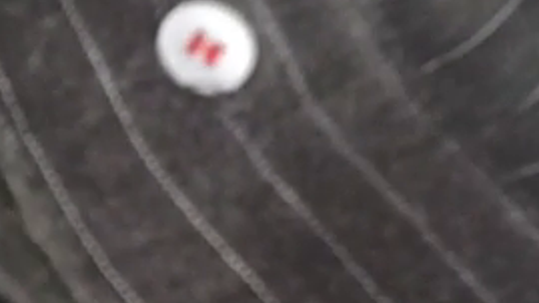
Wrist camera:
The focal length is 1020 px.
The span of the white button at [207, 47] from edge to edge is 0.012 m.
